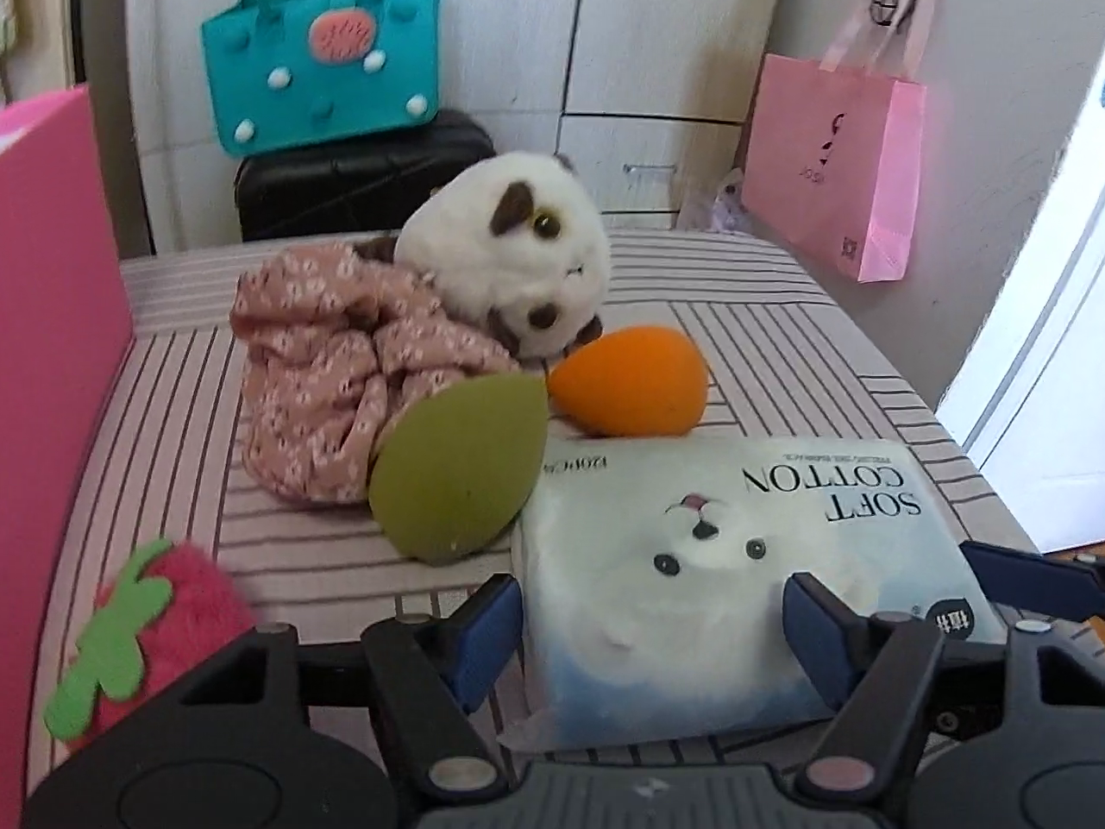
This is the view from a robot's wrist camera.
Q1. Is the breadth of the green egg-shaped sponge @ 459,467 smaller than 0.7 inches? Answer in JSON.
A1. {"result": false}

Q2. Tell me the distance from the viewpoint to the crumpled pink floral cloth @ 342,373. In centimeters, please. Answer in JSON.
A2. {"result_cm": 17.6}

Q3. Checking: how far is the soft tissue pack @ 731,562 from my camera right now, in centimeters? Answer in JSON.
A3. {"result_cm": 16.6}

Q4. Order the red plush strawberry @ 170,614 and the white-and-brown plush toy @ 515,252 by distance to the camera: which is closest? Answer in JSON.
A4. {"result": "red plush strawberry"}

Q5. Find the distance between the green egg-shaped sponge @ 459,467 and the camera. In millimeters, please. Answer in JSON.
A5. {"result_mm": 159}

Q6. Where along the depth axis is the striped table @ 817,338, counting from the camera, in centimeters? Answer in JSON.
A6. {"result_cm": 30.0}

